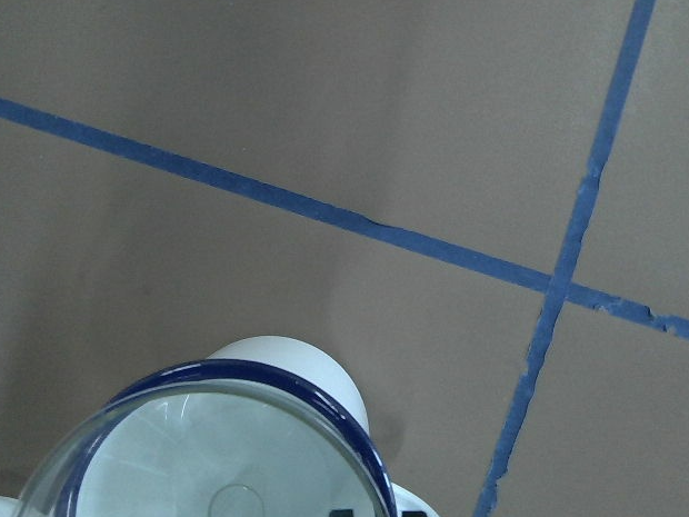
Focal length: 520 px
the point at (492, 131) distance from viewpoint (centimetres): 26.0
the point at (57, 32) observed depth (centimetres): 26.3
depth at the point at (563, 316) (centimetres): 26.0
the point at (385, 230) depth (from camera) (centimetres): 26.1
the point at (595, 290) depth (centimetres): 25.9
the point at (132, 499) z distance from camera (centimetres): 19.2
